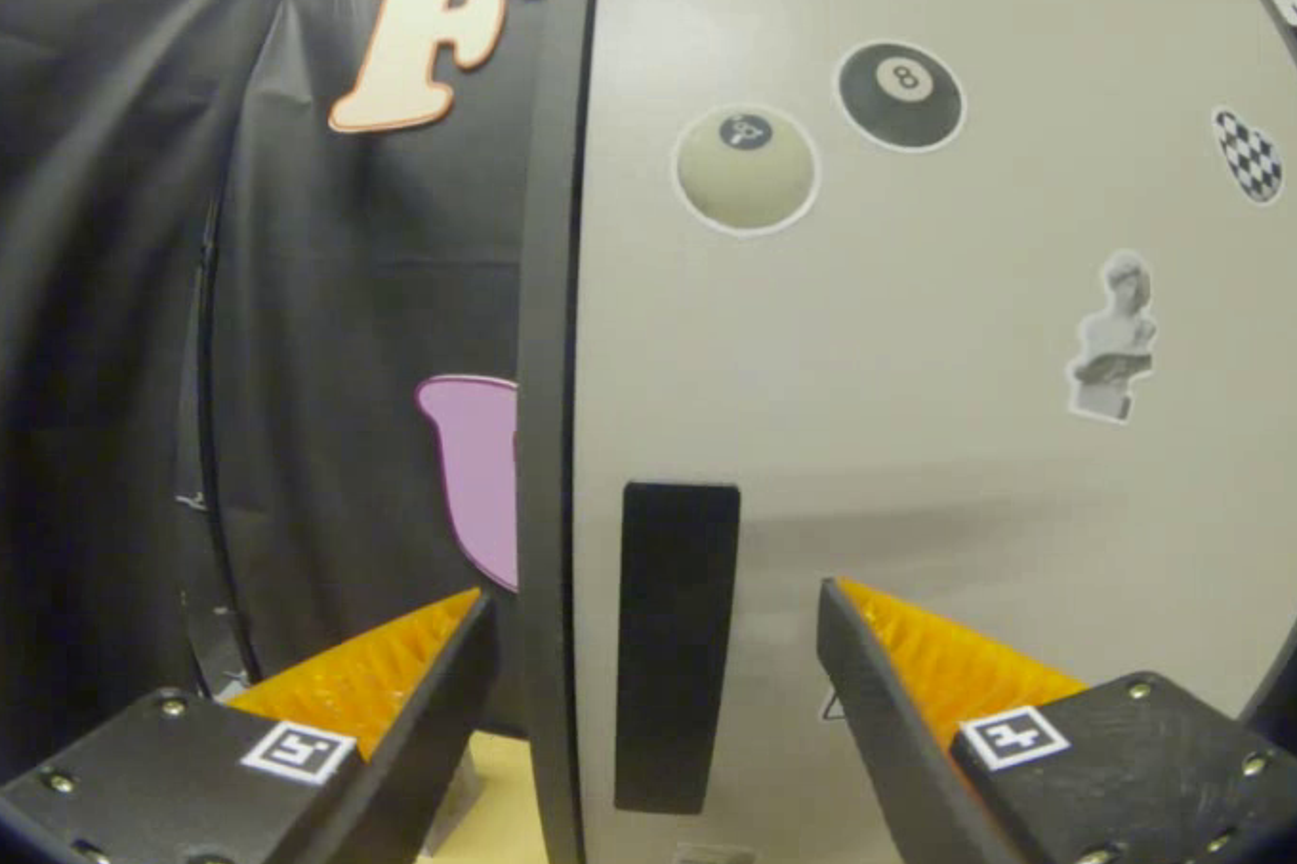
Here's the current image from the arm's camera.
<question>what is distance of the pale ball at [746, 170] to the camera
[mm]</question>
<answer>186 mm from the camera.</answer>
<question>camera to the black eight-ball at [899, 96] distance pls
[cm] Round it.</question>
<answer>Approximately 18 cm.</answer>
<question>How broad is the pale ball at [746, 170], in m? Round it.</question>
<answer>0.04 m or so.</answer>
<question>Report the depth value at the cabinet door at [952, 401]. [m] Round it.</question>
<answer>It's about 0.18 m away.</answer>
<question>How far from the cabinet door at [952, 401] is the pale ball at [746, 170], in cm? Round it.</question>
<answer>approx 10 cm</answer>
